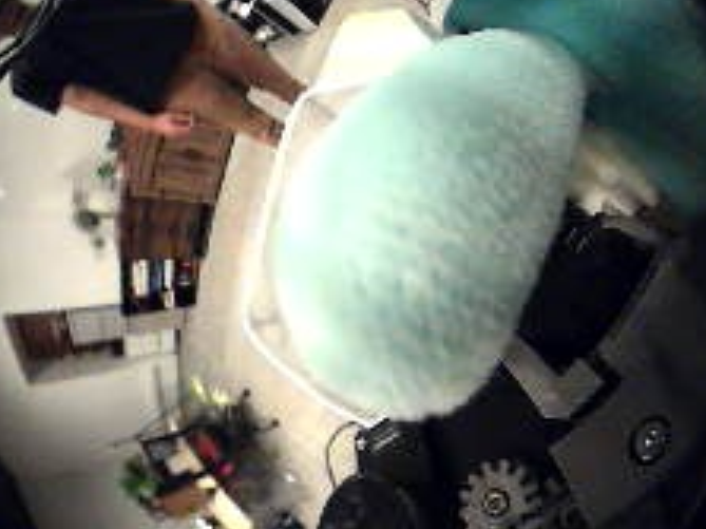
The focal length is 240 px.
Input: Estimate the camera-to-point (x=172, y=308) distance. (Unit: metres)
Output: Depth: 2.14 m.
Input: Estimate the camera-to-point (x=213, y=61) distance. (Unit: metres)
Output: Depth: 0.53 m.
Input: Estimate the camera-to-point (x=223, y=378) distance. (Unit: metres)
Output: Depth: 2.17 m.
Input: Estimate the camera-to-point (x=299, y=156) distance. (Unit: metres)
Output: Depth: 0.29 m.
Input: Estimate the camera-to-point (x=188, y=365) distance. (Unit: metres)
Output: Depth: 2.69 m.
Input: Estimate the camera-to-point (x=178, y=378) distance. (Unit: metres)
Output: Depth: 2.81 m.
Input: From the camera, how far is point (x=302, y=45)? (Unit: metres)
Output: 1.35 m from the camera.
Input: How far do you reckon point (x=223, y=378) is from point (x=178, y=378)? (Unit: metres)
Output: Around 1.43 m.
